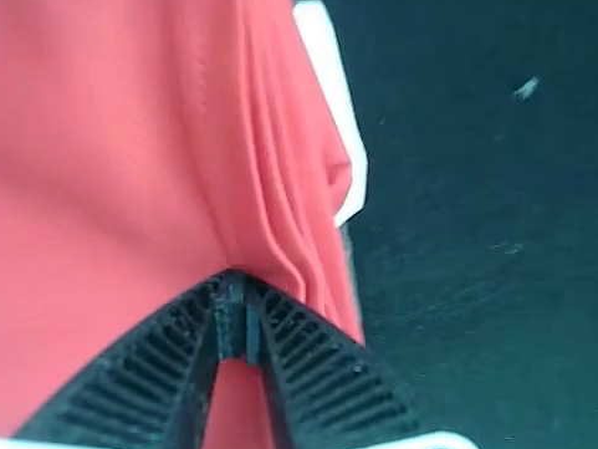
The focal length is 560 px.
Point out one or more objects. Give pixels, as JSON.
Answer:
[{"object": "red shirt", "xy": [55, 154]}]

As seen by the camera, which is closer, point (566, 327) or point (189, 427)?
point (189, 427)

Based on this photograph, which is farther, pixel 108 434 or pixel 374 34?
pixel 374 34

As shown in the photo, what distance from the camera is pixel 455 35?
232mm

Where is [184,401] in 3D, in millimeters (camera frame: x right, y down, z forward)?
(-19, 29, 95)

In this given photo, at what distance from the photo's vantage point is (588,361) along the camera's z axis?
24.9cm

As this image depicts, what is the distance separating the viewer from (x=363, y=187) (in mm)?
224

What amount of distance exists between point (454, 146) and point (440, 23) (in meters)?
0.050

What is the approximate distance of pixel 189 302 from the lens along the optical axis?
0.120 meters

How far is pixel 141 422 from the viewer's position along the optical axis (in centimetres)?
8.7

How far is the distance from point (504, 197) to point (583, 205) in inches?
1.42

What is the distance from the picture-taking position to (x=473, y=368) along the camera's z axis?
23.7cm

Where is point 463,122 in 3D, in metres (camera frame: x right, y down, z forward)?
(0.067, -0.042, 0.234)

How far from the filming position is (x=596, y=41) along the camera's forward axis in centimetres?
24.6

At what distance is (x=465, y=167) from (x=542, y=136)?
3.7 cm

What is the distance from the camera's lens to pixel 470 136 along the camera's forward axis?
9.25 inches

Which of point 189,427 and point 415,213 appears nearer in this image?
point 189,427
